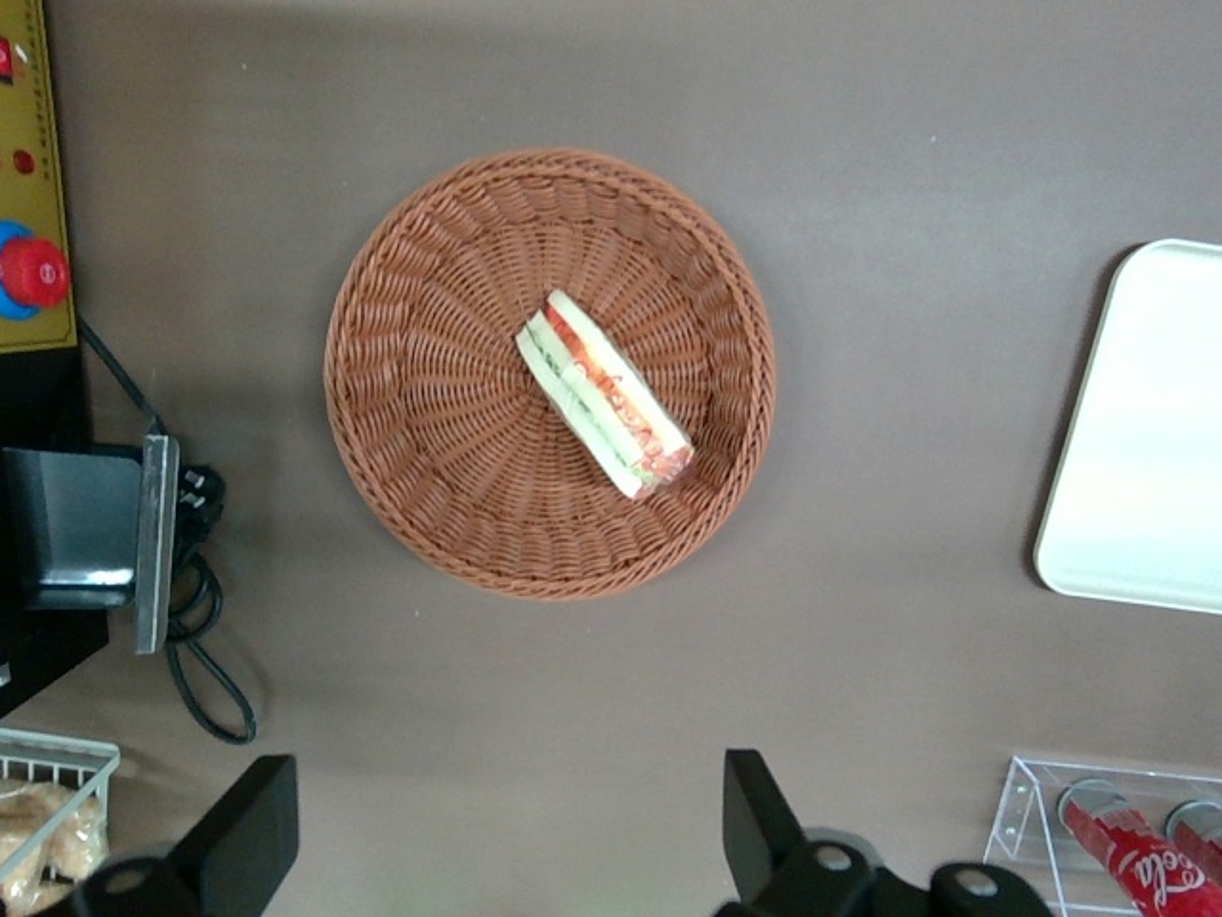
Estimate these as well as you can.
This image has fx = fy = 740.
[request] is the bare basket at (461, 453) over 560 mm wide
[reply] no
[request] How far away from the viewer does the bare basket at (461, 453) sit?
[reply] Looks like 21.0 in.
